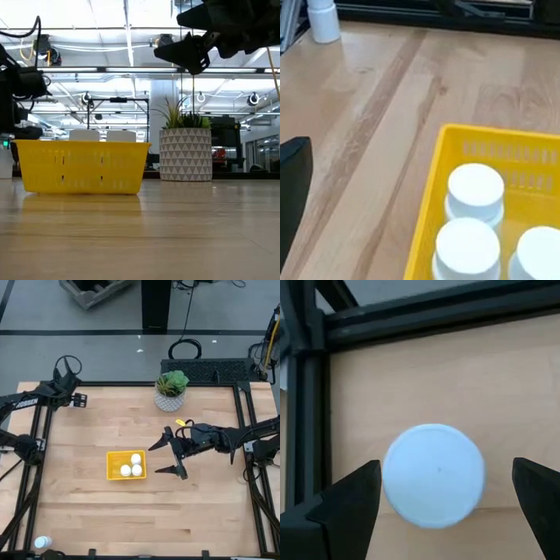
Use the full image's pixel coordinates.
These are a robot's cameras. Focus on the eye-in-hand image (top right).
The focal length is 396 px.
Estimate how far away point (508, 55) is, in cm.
51.9
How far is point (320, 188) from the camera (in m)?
0.35
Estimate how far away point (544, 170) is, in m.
0.32
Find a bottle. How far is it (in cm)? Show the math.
Position in the image: (323, 16)
Endpoints: (308, 18), (337, 13)
Size in the image = sqrt((337 - 308)^2 + (18 - 13)^2) = 29 px
True size: about 4.1 cm
Distance from the camera = focal length * true size / size in the image = 396 * 4.1 / 29 = 56.0 cm
